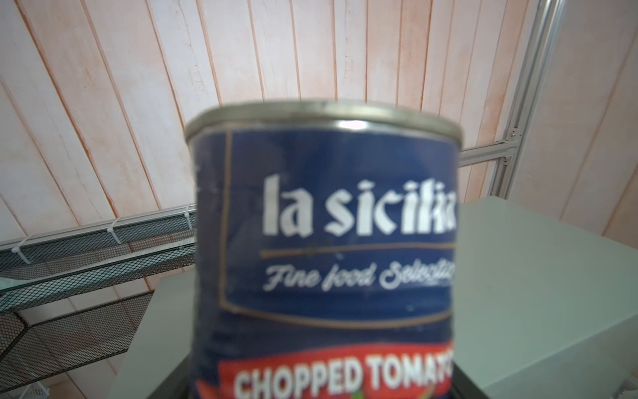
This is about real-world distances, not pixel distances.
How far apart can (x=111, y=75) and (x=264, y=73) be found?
0.218 metres

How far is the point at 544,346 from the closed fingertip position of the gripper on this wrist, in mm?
205

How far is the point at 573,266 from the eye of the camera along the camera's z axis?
0.780ft

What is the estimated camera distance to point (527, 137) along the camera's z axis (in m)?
0.568

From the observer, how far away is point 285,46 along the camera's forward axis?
38.3cm

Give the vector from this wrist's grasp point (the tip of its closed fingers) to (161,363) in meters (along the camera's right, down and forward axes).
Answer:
(-0.125, 0.072, 0.092)

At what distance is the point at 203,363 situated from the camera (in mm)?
52

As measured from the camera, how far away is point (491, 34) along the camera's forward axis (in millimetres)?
485

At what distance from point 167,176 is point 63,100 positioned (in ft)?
0.497

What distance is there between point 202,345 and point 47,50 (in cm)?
45.5

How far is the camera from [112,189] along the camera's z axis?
0.366 meters

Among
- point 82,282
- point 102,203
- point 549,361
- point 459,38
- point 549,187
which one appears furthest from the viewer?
point 549,187

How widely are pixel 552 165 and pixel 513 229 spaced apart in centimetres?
40.8

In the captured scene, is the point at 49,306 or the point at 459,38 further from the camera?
the point at 459,38

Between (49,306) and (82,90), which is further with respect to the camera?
(49,306)

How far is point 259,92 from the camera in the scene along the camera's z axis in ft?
1.289

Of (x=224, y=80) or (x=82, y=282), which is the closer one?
(x=82, y=282)

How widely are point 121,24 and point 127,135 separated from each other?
139 mm

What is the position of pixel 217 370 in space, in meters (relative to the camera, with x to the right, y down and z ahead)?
(-0.021, 0.034, 0.049)

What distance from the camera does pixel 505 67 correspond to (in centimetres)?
52.3

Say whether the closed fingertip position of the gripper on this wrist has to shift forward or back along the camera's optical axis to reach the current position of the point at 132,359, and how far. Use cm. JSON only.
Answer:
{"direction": "forward", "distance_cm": 9.8}

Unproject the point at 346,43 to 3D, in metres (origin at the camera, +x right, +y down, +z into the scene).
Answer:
(0.063, -0.281, 0.412)

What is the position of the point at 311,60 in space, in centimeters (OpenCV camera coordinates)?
(-0.2, -24.5, 40.3)

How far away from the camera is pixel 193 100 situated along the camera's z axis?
364 mm

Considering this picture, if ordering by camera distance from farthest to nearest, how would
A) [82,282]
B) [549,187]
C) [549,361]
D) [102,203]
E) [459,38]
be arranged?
[549,187], [459,38], [102,203], [82,282], [549,361]

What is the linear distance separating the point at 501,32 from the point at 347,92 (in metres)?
0.377

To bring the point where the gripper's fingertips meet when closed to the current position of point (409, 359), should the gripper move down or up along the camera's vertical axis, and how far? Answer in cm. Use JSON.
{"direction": "up", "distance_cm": 2.2}
